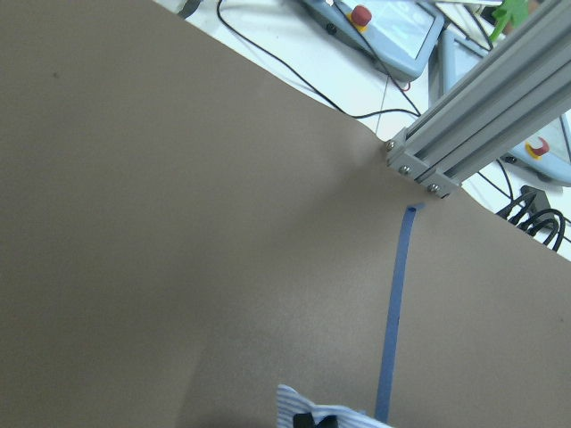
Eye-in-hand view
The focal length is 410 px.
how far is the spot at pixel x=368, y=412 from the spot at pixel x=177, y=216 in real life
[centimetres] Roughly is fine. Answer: 17 centimetres.
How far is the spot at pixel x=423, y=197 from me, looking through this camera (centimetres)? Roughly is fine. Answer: 37 centimetres.
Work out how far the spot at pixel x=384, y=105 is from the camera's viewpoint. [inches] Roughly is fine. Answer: 24 inches.
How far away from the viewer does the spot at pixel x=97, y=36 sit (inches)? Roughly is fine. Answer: 12 inches.
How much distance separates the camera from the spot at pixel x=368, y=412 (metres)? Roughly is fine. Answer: 0.25 metres.
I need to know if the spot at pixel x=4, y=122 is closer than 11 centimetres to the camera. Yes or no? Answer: No.
